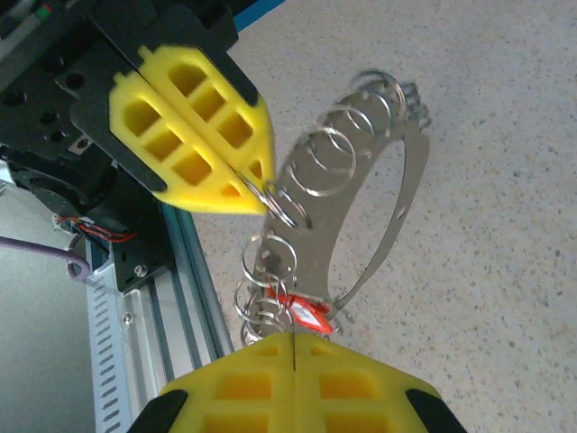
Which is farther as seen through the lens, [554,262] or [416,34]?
[416,34]

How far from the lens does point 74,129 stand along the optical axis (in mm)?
140

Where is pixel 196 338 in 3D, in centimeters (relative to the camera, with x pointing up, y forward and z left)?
(-11.0, 32.8, 8.6)

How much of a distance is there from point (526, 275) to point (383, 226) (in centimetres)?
11.1

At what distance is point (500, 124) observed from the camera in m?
0.313

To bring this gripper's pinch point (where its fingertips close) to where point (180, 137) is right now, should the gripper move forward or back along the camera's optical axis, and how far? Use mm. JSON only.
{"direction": "forward", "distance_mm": 24}

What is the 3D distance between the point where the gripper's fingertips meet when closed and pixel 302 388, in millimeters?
29

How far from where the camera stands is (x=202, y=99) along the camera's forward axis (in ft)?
0.388

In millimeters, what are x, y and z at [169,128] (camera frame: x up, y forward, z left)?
(30, 116, 40)

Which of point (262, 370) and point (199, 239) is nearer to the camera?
point (262, 370)

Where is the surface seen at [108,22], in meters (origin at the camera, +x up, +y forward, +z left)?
(0.061, 0.108, 0.056)

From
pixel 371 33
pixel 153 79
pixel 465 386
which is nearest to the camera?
pixel 153 79

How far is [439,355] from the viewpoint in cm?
24.7

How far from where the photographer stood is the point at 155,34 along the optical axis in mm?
110

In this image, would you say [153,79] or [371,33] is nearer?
[153,79]

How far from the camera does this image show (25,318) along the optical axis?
0.429 m

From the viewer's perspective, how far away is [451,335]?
0.251 meters

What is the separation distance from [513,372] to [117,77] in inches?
10.72

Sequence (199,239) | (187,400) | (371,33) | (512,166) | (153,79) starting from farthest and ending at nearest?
(371,33) > (199,239) > (512,166) > (153,79) > (187,400)

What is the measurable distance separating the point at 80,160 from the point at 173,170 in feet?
0.847

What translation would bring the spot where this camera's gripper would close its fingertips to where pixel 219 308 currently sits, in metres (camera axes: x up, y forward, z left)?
(-0.050, 0.243, 0.068)

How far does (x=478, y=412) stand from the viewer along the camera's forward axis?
22.4 centimetres

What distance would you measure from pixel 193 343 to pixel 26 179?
0.211m

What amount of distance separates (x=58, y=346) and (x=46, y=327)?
37 millimetres

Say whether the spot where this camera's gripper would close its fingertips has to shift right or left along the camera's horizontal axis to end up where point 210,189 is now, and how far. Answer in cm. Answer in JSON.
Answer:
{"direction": "left", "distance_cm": 2.9}

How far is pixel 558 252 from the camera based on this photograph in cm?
25.0

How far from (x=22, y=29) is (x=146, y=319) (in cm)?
30.4
